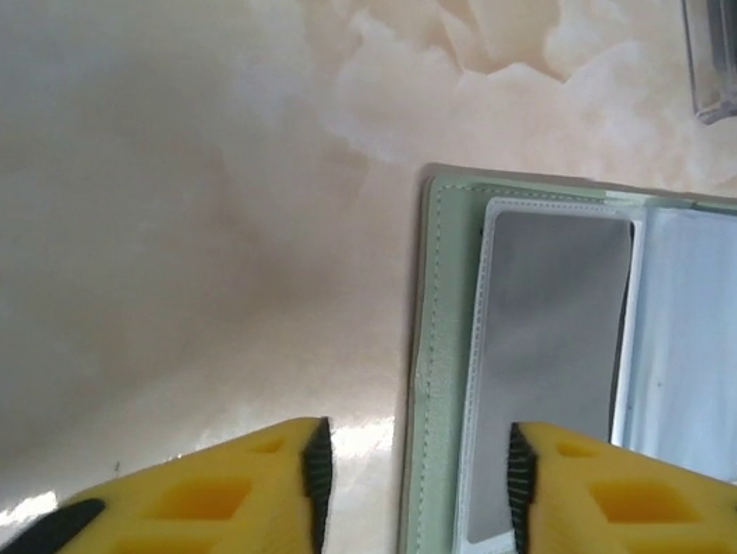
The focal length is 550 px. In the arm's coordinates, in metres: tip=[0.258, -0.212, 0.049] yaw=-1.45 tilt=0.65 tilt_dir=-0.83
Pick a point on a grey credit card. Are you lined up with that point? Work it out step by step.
Grey credit card: pixel (554, 327)
Spot straight below the gripper: (333, 382)
Gap right in the picture ~ 0.066 m
Gap up in the picture ~ 0.005 m
Picture right, in the arm's axes = (cos(yaw), sin(yaw)) = (cos(-1.45), sin(-1.45)) = (0.121, -0.993)
Picture up, in the arm's axes = (-sin(yaw), cos(yaw)) = (0.993, 0.121)
Move = gap right * picture right + gap up * picture up = 0.066 * (0.121, -0.993) + 0.005 * (0.993, 0.121) = (0.013, -0.065) m
Target = tip + move = (0.258, -0.212) + (0.013, -0.065) = (0.271, -0.277) m
Length of the move = sqrt(0.013**2 + (-0.065)**2) = 0.066 m
Lined up (within 0.02 m)? 0.066 >= 0.02, so no
